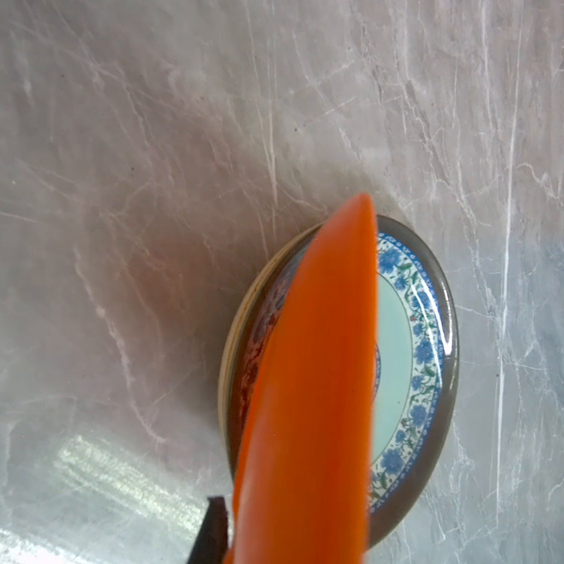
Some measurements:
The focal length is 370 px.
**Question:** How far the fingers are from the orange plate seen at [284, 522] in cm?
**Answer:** 3.7 centimeters

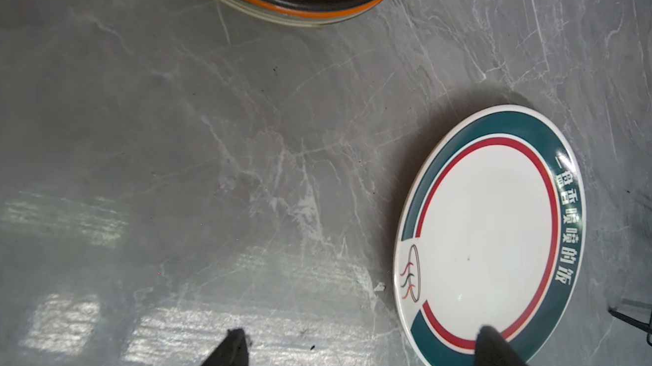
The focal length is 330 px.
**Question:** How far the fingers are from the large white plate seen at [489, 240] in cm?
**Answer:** 17.4 centimeters

